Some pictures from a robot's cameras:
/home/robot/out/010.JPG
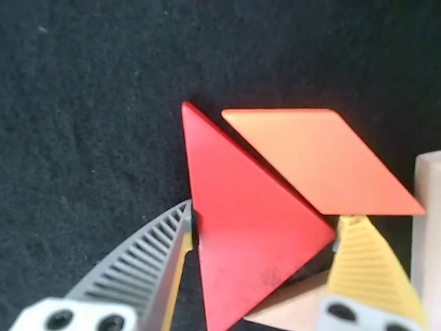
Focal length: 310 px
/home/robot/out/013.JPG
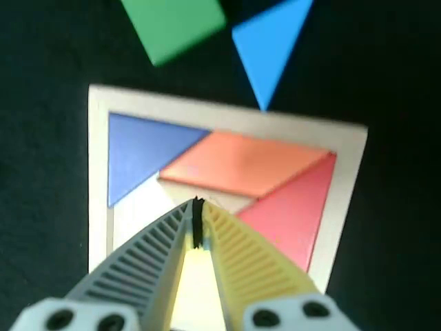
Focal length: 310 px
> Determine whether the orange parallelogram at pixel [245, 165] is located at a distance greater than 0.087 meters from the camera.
yes
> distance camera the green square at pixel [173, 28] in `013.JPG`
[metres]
Estimated at 0.126 meters.
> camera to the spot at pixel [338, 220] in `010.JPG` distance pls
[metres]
Close to 0.108 meters.
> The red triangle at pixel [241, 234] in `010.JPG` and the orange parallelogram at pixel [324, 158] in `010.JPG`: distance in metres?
~0.036 meters
